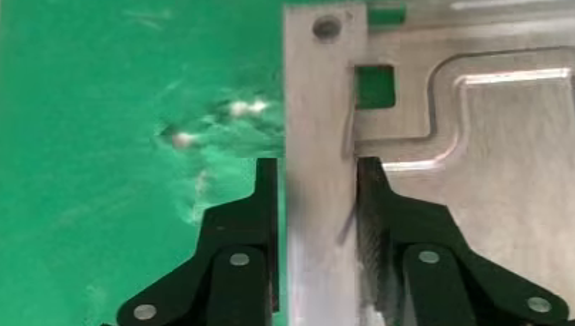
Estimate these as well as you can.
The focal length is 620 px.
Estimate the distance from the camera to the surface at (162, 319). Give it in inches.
4.2 inches
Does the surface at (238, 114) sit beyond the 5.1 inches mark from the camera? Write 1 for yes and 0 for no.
1
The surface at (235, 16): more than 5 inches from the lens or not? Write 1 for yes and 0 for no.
1
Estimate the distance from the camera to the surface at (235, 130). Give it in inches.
7.9 inches
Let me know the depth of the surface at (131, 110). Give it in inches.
8.4 inches
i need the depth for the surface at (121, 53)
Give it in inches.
8.4 inches
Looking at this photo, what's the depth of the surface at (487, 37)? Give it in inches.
7.4 inches
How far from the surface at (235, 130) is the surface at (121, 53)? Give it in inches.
2.0 inches
